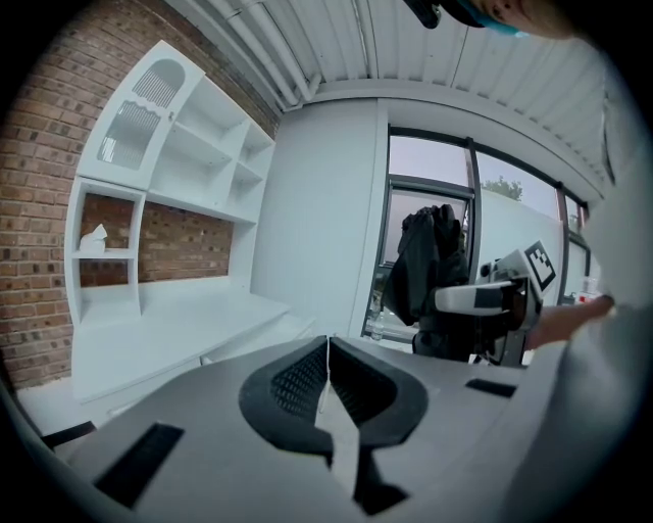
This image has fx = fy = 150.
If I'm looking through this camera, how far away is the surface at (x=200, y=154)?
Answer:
0.66 m.
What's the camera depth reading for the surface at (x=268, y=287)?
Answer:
1.37 m.
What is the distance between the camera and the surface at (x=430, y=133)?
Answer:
1.24 m.
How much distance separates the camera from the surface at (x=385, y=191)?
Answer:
1.14 m.
